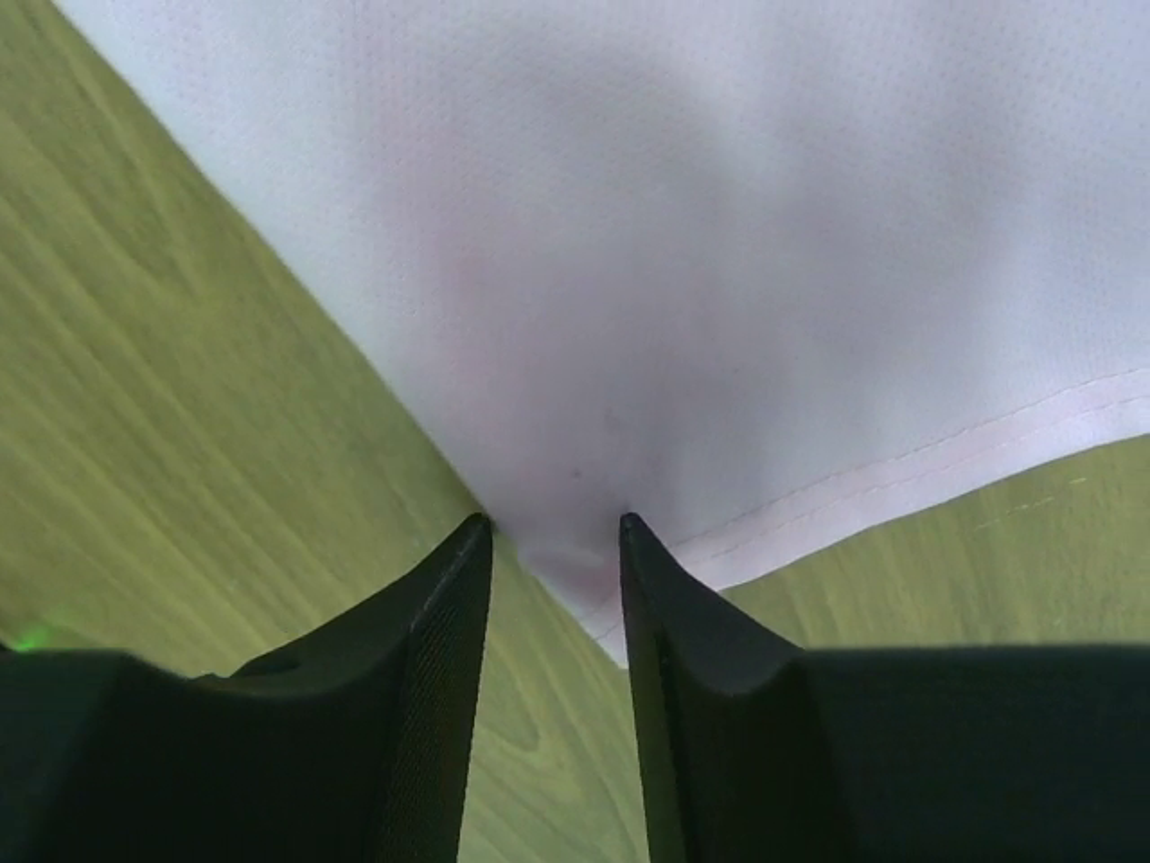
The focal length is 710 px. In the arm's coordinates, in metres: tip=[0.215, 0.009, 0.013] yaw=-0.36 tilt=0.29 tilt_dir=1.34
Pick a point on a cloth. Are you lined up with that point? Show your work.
Cloth: at (764, 277)
Going straight down, the gripper lands at: (552, 517)
Gap right in the image ≈ 0.038 m
Gap up in the image ≈ 0.055 m
Image right, in the arm's axes = (cos(yaw), sin(yaw)) = (cos(-0.36), sin(-0.36)) = (0.936, -0.352)
Image up, in the arm's axes = (-sin(yaw), cos(yaw)) = (0.352, 0.936)
Move = gap right · image right + gap up · image up = 0.038 · (0.936, -0.352) + 0.055 · (0.352, 0.936) = (0.055, 0.038) m
New position = tip + move = (0.215, 0.009) + (0.055, 0.038) = (0.270, 0.047) m
Distance to move = √(0.055² + 0.038²) = 0.067 m
Lined up (within 0.02 m)? 0.067 ≥ 0.02, so no
